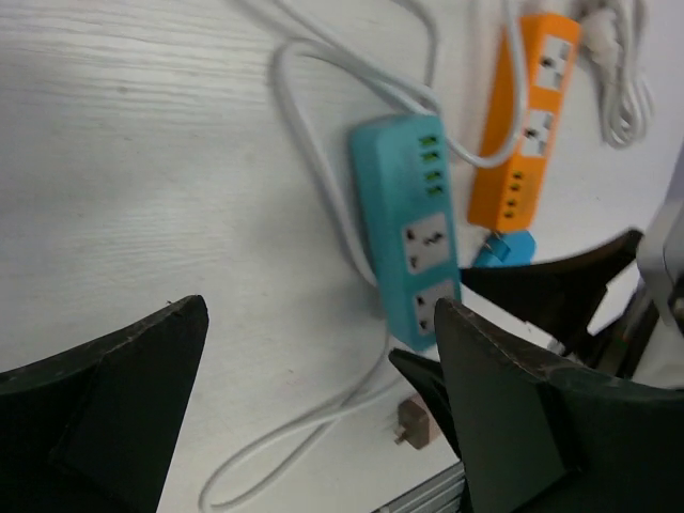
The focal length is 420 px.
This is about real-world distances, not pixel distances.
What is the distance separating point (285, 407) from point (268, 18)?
252 mm

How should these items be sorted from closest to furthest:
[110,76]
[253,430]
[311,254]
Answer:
1. [110,76]
2. [311,254]
3. [253,430]

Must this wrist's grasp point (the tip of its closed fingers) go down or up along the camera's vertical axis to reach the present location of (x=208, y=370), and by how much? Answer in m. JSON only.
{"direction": "down", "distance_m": 0.052}

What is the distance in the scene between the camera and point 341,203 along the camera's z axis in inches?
10.79

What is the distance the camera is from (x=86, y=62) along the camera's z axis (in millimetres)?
179

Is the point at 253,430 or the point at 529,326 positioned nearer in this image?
the point at 253,430

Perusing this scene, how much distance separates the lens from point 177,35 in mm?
195

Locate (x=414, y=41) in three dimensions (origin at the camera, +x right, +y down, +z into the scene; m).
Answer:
(0.051, -0.141, 0.268)

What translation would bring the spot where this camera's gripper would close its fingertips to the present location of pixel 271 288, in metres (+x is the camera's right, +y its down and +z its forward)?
(-0.034, 0.001, 0.120)

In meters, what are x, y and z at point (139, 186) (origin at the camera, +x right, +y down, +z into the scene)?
(-0.097, -0.037, 0.207)

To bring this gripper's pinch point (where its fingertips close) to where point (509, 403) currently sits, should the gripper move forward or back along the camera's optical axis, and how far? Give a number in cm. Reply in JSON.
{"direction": "back", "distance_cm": 6.4}

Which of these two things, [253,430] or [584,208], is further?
[584,208]

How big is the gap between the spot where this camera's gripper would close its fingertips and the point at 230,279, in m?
0.12

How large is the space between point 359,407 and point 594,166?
35.3cm

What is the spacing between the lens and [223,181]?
23.0 centimetres

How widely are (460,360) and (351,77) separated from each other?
19.4 centimetres

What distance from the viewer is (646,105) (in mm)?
387

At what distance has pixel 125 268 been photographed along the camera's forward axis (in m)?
0.22

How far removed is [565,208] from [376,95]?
0.28 metres

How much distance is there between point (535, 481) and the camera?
7.5cm

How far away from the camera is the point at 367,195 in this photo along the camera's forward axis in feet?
0.87

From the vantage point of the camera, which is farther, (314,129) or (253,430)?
(253,430)

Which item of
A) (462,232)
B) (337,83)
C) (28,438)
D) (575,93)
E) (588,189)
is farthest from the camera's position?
(588,189)

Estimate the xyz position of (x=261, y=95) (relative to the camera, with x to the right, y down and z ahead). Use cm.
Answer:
(-3.9, -8.9, 22.5)

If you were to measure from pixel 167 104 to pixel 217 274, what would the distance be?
9.5cm

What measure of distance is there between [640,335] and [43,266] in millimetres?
287

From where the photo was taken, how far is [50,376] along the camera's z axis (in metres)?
0.08
